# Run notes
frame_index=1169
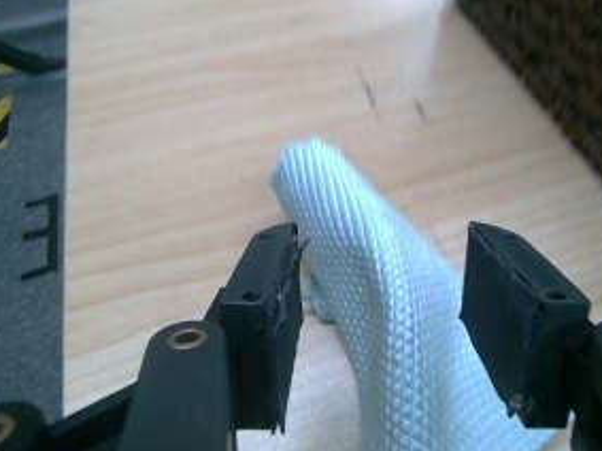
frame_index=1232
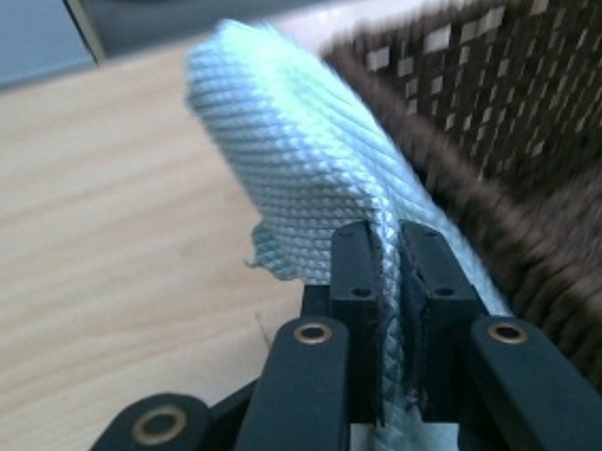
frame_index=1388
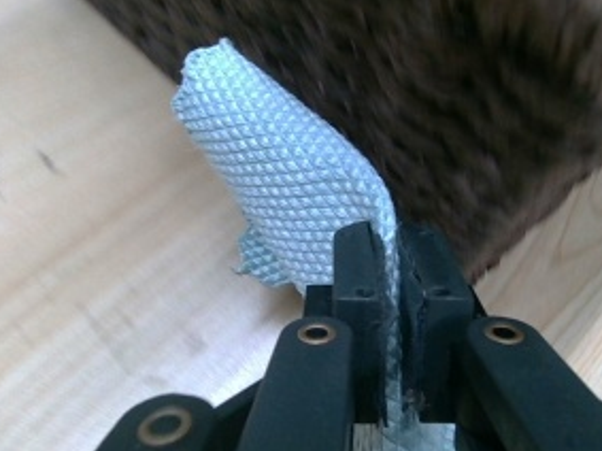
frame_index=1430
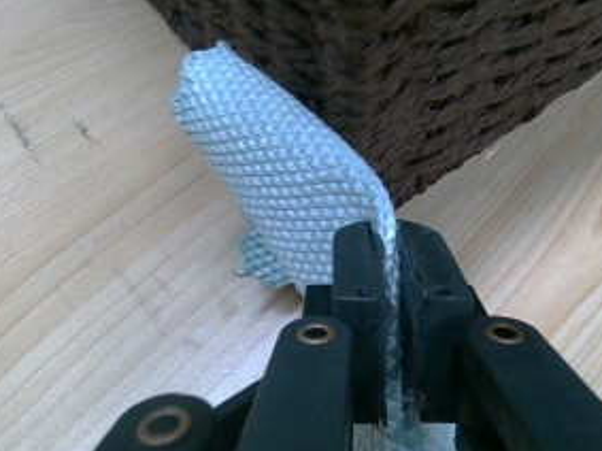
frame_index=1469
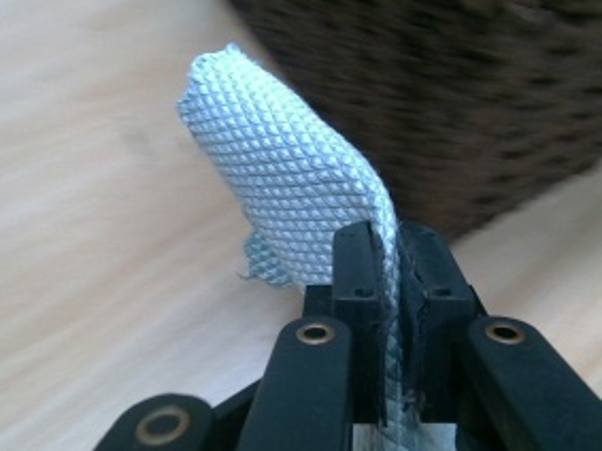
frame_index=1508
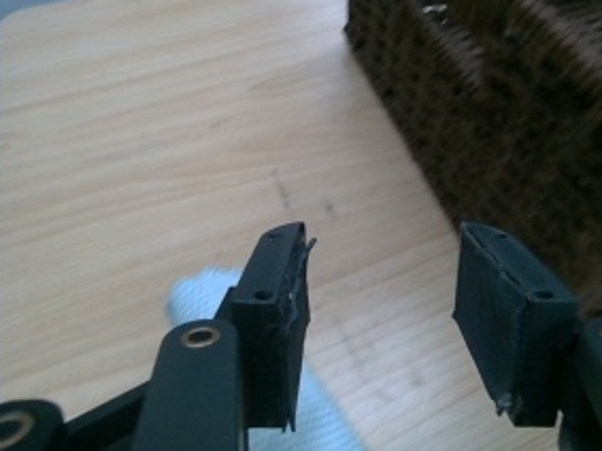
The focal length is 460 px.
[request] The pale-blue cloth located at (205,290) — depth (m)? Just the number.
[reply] 0.218
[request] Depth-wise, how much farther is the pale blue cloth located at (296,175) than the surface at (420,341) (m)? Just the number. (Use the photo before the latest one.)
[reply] 0.031
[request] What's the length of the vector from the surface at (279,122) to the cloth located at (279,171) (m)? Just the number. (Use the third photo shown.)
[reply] 0.012
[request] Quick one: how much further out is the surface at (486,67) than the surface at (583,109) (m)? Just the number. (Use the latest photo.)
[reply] 0.045
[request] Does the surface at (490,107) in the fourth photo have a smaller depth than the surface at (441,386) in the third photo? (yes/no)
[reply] no
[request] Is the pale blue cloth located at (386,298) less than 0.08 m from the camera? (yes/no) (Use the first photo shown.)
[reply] no
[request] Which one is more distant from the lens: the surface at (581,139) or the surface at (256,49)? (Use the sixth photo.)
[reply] surface at (256,49)
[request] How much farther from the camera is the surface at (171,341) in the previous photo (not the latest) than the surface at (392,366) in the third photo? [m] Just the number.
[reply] 0.091
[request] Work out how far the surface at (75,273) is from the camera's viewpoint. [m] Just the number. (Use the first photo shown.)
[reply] 0.191
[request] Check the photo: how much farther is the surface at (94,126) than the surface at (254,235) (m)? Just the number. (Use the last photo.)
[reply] 0.062
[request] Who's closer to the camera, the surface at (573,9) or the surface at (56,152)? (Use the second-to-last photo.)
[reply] surface at (573,9)
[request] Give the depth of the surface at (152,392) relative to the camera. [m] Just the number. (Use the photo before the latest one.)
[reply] 0.167
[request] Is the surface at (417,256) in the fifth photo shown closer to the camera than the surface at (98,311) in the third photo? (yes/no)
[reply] yes
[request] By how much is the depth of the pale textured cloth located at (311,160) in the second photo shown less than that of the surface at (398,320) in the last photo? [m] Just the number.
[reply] 0.101
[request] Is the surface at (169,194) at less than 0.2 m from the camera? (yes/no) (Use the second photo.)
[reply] no
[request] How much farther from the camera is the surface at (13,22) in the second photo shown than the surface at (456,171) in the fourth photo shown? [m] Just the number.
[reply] 1.069
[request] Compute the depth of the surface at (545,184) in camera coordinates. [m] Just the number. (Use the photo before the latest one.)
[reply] 0.187
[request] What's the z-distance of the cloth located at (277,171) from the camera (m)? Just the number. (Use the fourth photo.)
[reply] 0.116
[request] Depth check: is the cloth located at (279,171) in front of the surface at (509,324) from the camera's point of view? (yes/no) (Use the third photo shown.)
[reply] no
